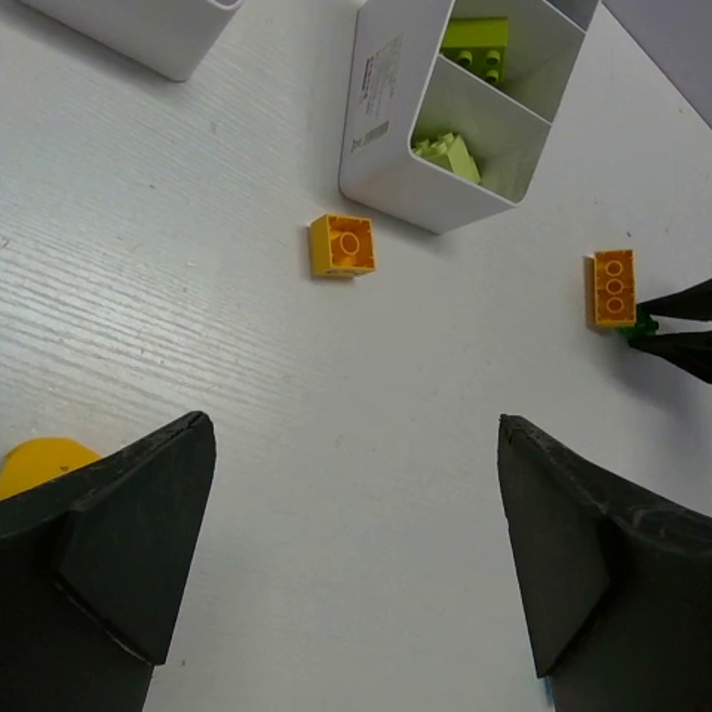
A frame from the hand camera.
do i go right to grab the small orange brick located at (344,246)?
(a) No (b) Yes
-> a
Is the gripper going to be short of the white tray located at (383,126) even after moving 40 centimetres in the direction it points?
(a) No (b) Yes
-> a
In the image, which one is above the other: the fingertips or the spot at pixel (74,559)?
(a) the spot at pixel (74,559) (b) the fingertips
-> b
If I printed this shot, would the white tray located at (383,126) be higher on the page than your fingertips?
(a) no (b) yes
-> b
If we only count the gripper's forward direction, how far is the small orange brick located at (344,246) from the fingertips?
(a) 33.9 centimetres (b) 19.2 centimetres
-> b
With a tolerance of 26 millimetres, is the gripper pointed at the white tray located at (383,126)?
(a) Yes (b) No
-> b
